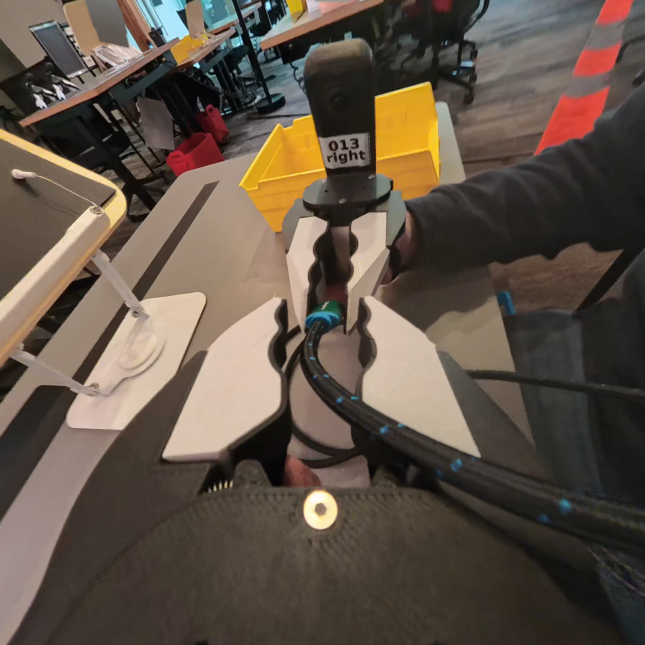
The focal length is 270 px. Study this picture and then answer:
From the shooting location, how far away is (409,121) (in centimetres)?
47.4

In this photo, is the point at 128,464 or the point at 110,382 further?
the point at 110,382

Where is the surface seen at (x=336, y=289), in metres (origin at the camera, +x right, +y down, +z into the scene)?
(0.012, -0.030, 0.242)

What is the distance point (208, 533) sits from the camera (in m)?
0.046

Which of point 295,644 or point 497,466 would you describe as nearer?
point 295,644

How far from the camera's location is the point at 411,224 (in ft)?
0.963

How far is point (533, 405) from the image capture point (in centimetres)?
26.7

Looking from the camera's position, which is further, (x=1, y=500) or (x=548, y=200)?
(x=1, y=500)

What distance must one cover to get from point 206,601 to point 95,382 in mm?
500

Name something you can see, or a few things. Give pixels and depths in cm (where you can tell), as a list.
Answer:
- black braided HDMI cable (349, 397)
- green plug (326, 307): 15.3 cm
- tilted board (35, 226): 29.4 cm
- thin black cable (558, 384)
- grey table (226, 251): 51.8 cm
- yellow bin (401, 139): 49.6 cm

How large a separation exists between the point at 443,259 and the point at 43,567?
54.4 cm

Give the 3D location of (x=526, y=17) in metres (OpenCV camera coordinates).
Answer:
(2.006, -2.991, 2.655)

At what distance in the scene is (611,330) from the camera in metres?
0.247

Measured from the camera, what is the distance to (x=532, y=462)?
0.060 m

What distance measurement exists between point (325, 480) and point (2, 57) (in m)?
8.710

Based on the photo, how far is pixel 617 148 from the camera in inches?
9.81

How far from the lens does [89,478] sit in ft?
0.190

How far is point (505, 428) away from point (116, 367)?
0.499 metres
